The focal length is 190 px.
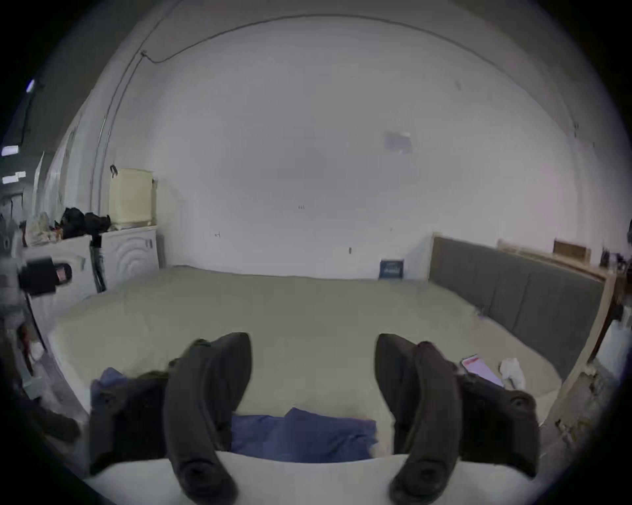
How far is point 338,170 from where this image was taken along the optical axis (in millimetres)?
1175

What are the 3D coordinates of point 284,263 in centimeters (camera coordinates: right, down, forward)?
(-21.9, 7.2, 128.7)

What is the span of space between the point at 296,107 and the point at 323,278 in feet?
4.180

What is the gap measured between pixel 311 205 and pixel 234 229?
0.587 meters

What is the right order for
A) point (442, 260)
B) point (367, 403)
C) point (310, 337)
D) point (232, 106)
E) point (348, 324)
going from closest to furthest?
point (367, 403)
point (310, 337)
point (348, 324)
point (442, 260)
point (232, 106)

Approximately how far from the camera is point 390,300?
85.4 centimetres

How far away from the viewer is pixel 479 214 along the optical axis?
1154mm

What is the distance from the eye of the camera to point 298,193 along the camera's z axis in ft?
3.973

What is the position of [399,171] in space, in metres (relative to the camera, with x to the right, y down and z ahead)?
(0.588, -0.573, 1.153)

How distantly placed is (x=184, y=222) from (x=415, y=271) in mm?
1865

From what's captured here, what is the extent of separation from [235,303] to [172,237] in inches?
43.03

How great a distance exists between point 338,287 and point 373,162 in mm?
869

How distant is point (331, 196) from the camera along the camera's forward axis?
47.47 inches

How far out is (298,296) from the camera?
35.97 inches

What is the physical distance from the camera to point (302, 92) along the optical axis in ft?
3.507

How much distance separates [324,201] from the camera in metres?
1.214

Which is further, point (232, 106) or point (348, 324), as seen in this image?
point (232, 106)

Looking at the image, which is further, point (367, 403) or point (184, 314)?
point (184, 314)

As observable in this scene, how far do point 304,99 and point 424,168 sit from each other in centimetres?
102.1

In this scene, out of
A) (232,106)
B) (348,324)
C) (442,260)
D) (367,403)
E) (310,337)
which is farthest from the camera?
(232,106)

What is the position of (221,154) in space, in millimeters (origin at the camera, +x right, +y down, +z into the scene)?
(-718, -748, 1177)

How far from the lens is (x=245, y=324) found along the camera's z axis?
612 millimetres

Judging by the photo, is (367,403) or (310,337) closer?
(367,403)
